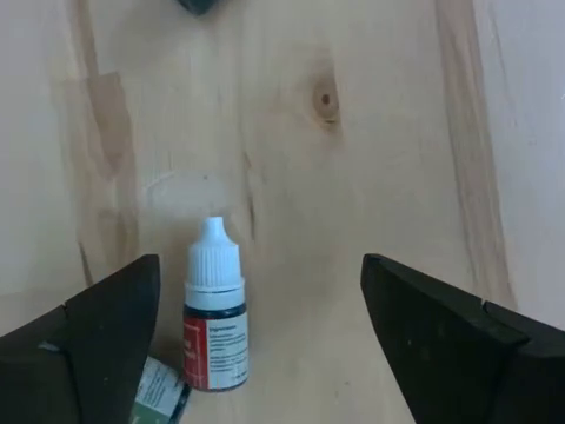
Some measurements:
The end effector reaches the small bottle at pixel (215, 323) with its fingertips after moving 15 millimetres to the left, 11 millimetres down and 7 millimetres back.
